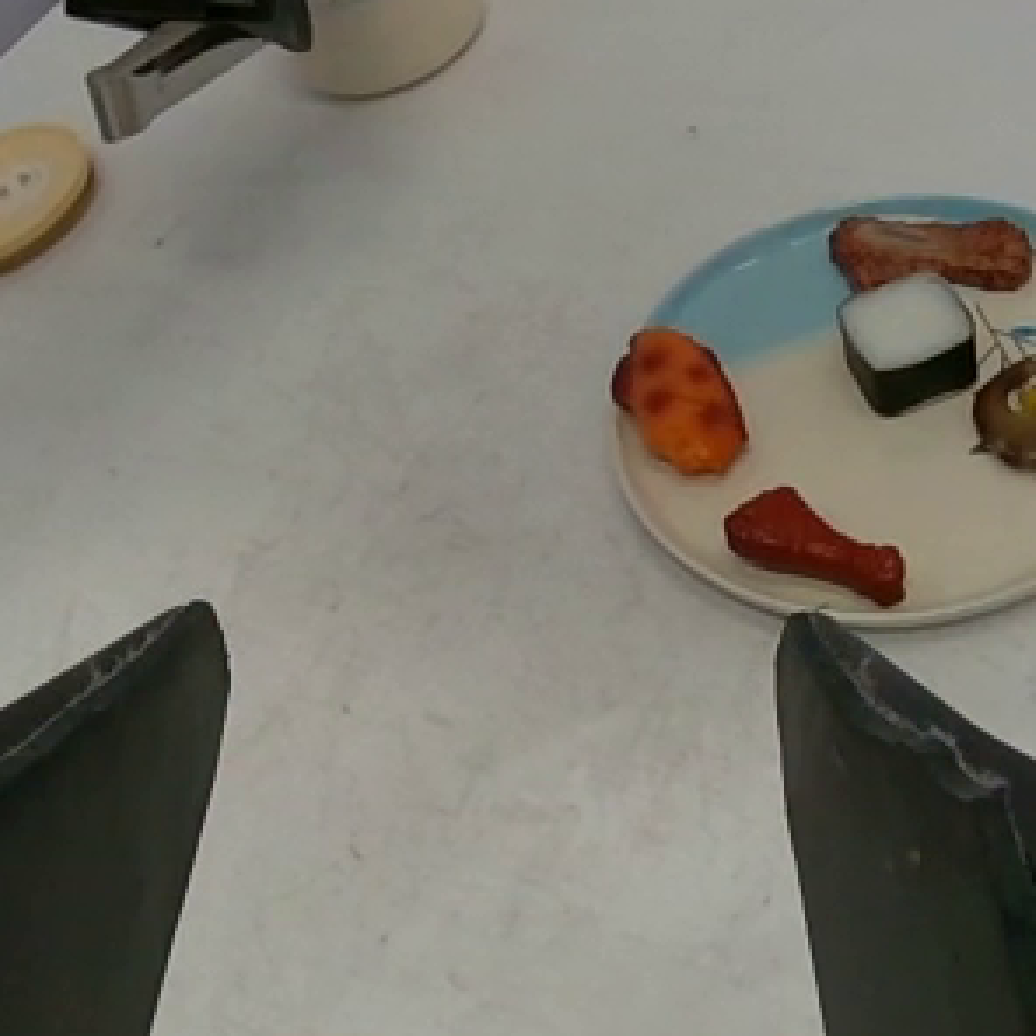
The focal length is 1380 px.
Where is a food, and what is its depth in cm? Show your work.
Location: (775, 533)
Endpoints: (732, 512), (905, 568)
Size in pixels = sqrt((905 - 732)^2 + (568 - 512)^2) = 182 px
Real size ≈ 6.0 cm
Distance from the camera = focal length * real size / size in pixels = 1380 * 6.0 / 182 = 45.5 cm
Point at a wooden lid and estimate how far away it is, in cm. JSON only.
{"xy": [5, 201], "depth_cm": 76.0}
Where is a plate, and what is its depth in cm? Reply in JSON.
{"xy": [985, 533], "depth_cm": 46.3}
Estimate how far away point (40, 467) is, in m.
0.625
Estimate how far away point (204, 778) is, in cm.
14.4
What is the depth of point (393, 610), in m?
0.519
